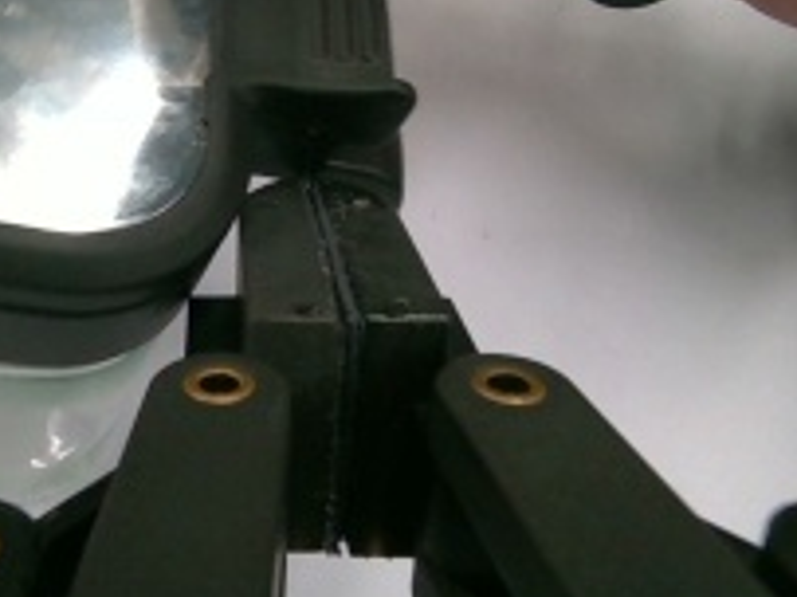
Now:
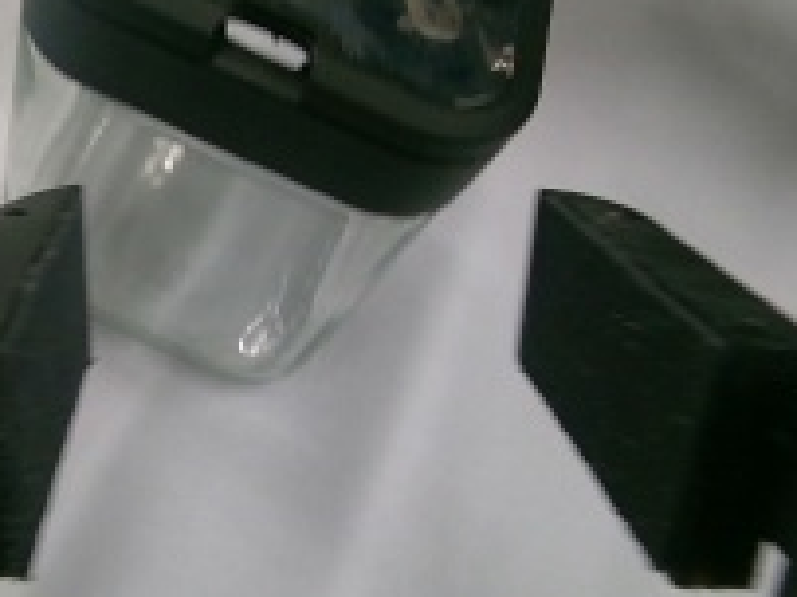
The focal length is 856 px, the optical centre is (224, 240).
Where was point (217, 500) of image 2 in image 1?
hidden
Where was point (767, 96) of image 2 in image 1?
[725, 91]
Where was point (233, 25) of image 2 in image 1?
moved
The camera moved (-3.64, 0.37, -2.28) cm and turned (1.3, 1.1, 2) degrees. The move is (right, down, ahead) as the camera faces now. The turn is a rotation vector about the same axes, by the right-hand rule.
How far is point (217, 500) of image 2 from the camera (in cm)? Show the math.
Same point in image 1: hidden, so can't triangulate
Estimated depth ≈ 16.2 cm
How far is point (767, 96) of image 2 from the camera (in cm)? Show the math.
Same point in image 1: (725, 91)
Lens distortion: small
Without the rotation = (725, 91) rotated by (-1.3, -1.1, -2) degrees = (696, 96)
Shift in x = 696 - 767 = -71 px
Pixels from centre = 696 - 224 = 472 px
Depth = (focal length · move right - pixels from centre · move ahead) / shift = (856 · (-3.64) - 472 · (-2.28)) / (-71) = (-3115.84 - (-1076.16)) / (-71) = -2039.68 / (-71) = 28.7 cm
